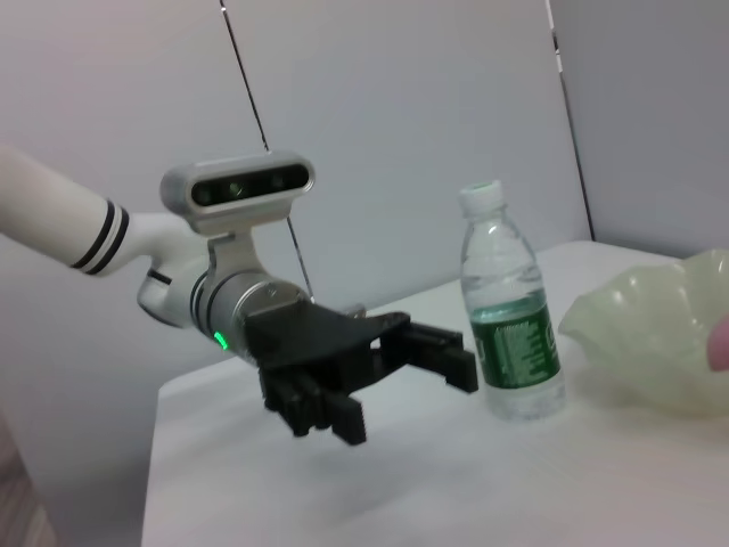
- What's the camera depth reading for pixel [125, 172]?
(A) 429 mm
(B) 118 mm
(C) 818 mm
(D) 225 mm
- (C)
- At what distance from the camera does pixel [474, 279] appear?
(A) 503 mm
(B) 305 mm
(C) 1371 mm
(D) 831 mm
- (A)
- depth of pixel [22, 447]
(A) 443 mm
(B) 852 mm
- (B)
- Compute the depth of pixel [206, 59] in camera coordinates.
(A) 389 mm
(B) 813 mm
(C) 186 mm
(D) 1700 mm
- (B)
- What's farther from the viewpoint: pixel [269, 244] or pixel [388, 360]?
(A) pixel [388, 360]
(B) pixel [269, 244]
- (B)
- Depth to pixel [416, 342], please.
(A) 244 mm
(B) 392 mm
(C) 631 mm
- (B)
